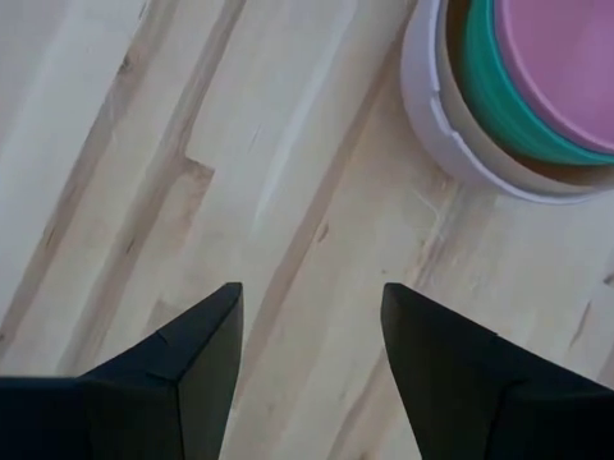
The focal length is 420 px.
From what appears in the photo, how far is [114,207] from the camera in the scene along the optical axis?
280mm

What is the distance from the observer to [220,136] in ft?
0.972

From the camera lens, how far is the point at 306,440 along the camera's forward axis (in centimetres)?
33.1

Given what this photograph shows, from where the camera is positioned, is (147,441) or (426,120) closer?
(147,441)

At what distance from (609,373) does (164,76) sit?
470 millimetres

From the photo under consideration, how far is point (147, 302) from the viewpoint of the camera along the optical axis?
0.291 m

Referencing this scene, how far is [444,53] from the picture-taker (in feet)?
0.788

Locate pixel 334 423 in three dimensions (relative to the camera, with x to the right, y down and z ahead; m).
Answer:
(0.022, 0.157, 0.336)

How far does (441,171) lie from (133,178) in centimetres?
23.8

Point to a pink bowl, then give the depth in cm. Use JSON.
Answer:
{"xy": [613, 64], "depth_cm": 23.9}

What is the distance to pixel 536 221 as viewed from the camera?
0.372m

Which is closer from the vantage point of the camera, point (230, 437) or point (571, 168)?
point (571, 168)

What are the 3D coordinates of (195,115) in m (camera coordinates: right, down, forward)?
(-0.080, -0.082, 0.290)

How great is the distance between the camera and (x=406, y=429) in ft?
1.160

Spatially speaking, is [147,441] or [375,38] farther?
[375,38]

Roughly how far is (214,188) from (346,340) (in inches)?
6.22

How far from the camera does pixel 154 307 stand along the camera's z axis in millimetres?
292

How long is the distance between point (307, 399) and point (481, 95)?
248mm
